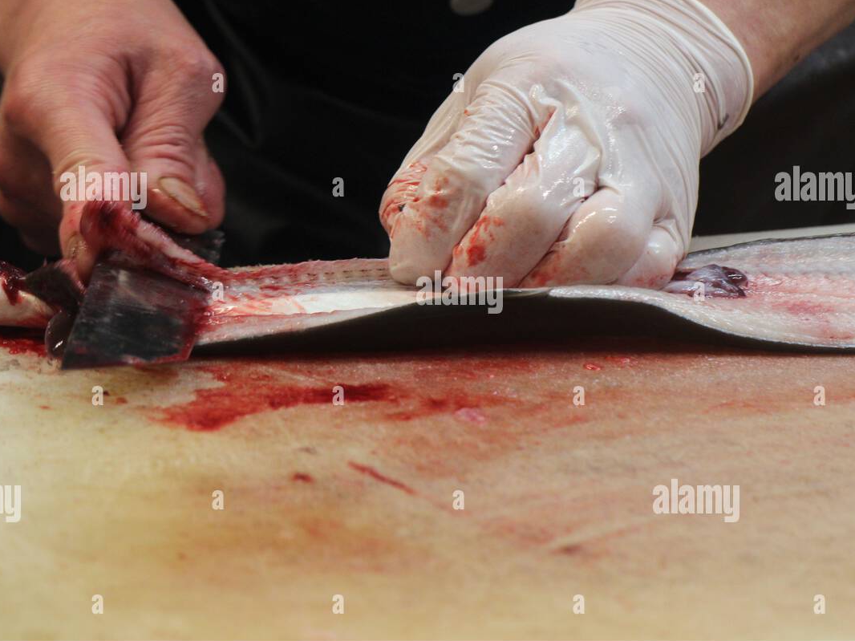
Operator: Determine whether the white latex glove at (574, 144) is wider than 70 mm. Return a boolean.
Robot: true
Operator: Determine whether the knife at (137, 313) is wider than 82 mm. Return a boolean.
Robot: false
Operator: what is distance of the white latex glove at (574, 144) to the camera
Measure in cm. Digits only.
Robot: 55.4
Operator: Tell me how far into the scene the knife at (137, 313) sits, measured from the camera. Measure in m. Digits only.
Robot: 0.501
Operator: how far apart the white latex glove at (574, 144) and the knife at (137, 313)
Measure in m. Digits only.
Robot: 0.170
